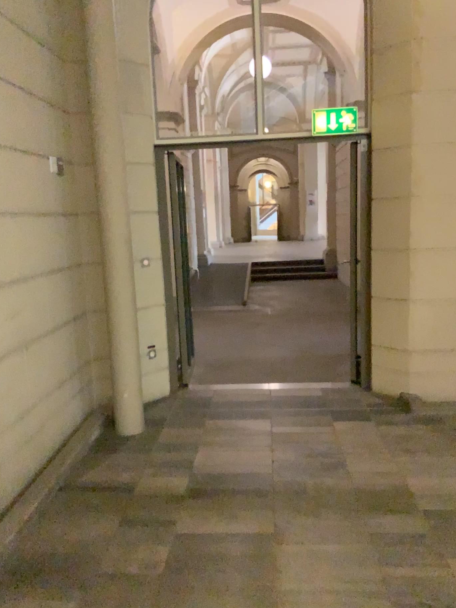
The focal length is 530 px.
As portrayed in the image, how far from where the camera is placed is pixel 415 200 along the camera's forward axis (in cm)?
413

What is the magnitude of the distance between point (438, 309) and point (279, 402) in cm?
147

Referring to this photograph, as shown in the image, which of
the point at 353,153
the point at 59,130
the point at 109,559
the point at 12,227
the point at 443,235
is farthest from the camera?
the point at 353,153

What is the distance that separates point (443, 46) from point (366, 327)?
7.33 ft

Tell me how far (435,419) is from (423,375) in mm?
522

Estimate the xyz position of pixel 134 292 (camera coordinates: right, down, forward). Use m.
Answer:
(-0.68, -0.08, 3.91)

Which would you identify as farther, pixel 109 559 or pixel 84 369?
pixel 84 369

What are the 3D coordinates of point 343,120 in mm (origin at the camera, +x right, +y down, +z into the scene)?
(965, -1524, 4410)

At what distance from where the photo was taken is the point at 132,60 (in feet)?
11.9

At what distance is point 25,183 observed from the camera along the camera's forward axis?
3.26 meters

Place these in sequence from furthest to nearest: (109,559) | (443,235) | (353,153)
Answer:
(353,153), (443,235), (109,559)

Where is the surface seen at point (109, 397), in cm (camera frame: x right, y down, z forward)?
(-98, 78, 445)

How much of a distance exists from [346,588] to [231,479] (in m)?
1.07

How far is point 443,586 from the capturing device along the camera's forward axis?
2207 millimetres

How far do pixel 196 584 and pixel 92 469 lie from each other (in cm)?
129

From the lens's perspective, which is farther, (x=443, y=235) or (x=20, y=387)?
(x=443, y=235)

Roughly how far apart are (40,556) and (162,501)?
2.25ft

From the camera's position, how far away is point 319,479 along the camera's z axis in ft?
10.3

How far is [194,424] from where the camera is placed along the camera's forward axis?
4.02 meters

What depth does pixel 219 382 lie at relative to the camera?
4.95m

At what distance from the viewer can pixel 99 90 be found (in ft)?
11.9

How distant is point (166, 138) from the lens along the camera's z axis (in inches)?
180
